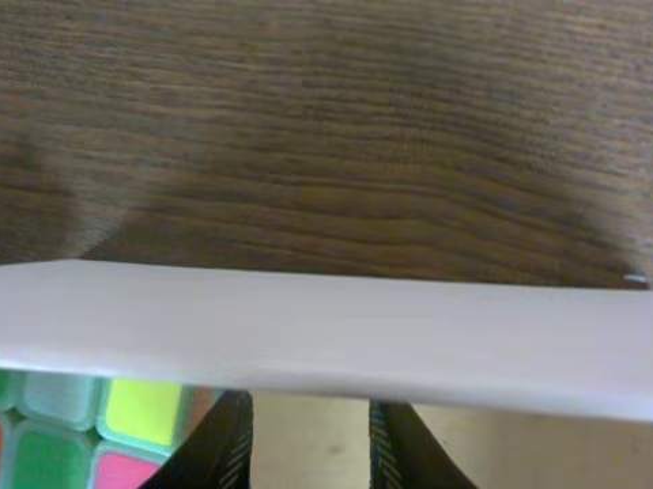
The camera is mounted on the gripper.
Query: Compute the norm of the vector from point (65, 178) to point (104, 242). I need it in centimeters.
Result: 2.7
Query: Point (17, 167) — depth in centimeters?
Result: 15.0
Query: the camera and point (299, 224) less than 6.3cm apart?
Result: No
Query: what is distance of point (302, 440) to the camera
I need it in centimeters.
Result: 14.1
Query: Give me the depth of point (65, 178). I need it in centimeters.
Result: 15.0
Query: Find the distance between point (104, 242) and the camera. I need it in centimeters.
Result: 14.9
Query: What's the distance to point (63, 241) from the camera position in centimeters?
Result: 15.0
